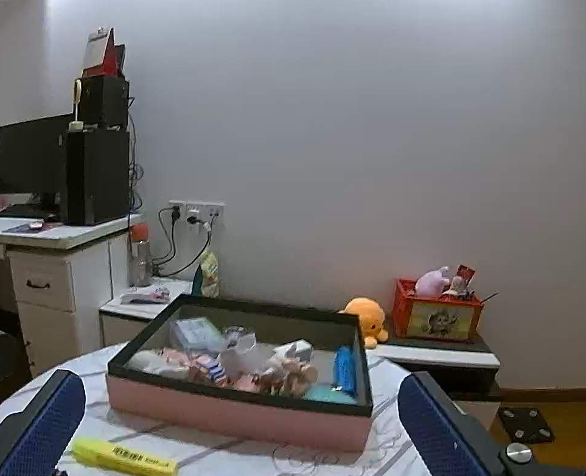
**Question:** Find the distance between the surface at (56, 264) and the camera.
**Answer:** 105 centimetres.

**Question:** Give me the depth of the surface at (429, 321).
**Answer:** 131 centimetres.

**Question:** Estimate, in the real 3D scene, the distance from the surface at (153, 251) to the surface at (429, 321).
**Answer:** 118 centimetres.

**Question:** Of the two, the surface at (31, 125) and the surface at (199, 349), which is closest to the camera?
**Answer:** The surface at (199, 349).

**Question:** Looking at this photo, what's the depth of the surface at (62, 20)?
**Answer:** 143 centimetres.

